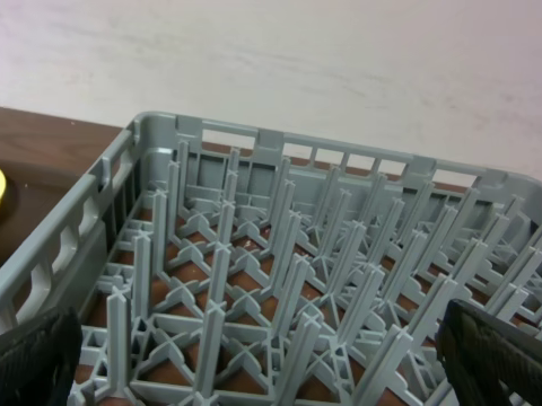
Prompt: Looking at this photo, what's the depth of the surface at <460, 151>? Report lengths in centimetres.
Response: Roughly 63.3 centimetres

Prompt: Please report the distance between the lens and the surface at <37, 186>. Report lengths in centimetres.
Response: Roughly 40.4 centimetres

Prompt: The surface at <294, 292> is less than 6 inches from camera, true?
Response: Nope

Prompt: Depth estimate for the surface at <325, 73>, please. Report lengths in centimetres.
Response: Roughly 56.3 centimetres

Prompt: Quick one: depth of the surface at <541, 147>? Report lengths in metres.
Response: Roughly 0.635 metres

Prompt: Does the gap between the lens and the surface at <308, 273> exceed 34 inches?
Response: Nope

